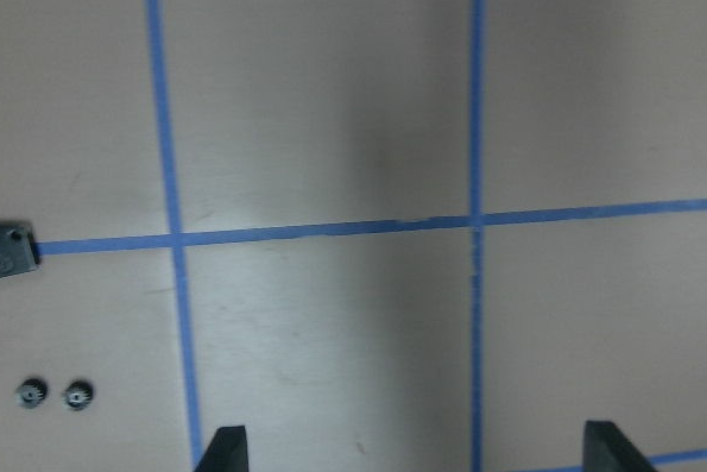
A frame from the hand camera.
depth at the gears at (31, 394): 17.2 in
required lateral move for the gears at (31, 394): Left
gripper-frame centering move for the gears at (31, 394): 11.2 in to the left / 3.9 in down
